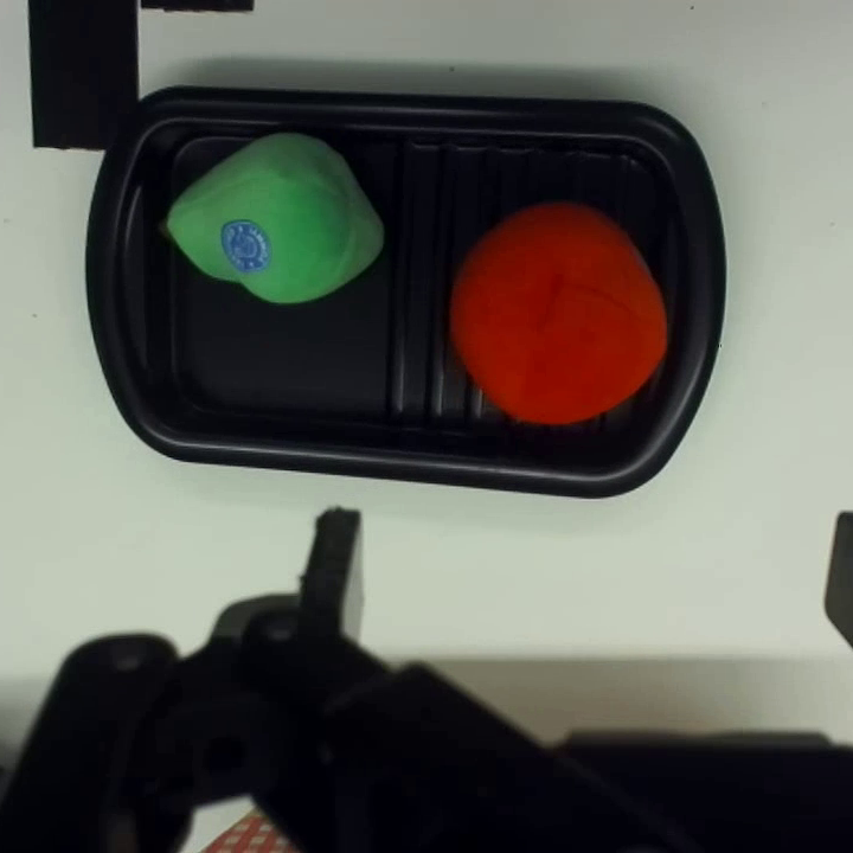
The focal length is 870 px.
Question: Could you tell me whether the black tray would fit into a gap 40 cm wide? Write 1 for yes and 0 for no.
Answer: 1

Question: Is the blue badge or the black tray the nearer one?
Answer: It looks like the blue badge is nearer.

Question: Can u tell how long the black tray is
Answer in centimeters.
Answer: About 25 cm.

